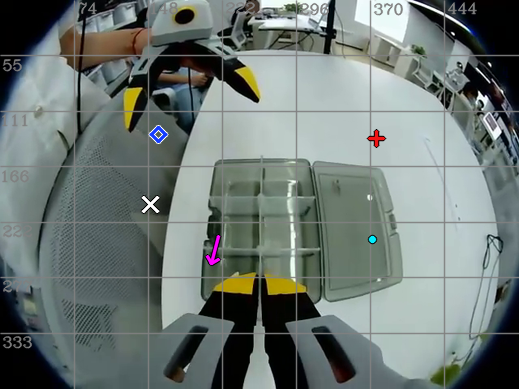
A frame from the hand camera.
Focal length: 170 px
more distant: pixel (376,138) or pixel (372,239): Pixel (376,138)
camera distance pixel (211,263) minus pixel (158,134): -6.6 centimetres
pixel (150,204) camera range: 23.2 centimetres
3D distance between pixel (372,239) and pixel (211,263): 19.2 centimetres
